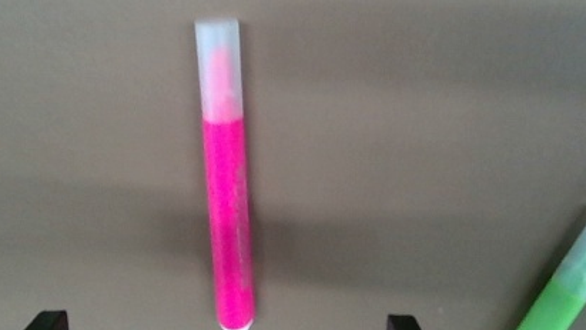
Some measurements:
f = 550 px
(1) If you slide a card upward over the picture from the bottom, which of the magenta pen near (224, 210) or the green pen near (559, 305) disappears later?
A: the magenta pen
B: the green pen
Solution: A: the magenta pen
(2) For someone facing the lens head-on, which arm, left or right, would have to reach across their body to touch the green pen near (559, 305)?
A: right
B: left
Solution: A: right
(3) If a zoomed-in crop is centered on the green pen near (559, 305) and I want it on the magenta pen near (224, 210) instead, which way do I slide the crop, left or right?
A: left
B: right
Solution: A: left
